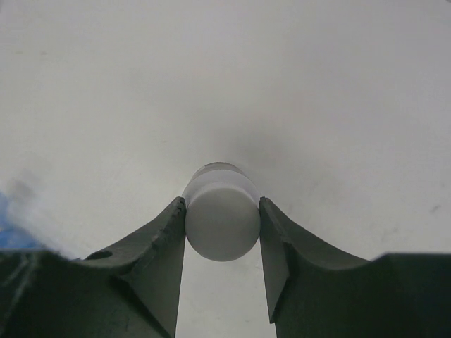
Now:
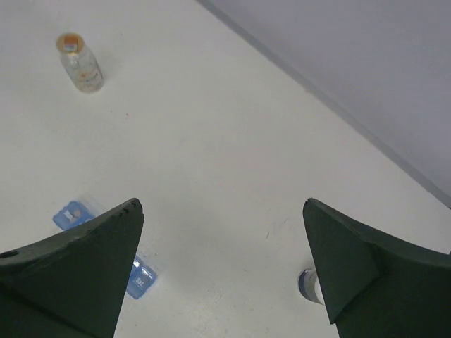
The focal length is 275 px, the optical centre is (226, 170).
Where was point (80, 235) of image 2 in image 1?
on the gripper
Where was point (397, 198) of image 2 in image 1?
out of view
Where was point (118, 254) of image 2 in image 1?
on the gripper
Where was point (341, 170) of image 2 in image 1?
[413, 79]
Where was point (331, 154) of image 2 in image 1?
[393, 52]
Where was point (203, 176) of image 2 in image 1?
[173, 131]
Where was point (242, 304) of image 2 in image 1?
[258, 318]
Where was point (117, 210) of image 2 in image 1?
on the gripper
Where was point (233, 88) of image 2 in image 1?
out of view
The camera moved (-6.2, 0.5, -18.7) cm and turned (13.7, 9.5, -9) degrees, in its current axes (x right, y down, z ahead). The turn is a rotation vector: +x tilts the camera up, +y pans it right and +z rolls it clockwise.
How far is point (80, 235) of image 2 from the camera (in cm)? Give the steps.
Same point in image 1: it moves with the camera, so can't triangulate
Depth by eye ≈ 9.1 cm
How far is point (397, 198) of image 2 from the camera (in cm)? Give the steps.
Same point in image 1: out of view, so can't triangulate
Depth by eye ≈ 52.1 cm
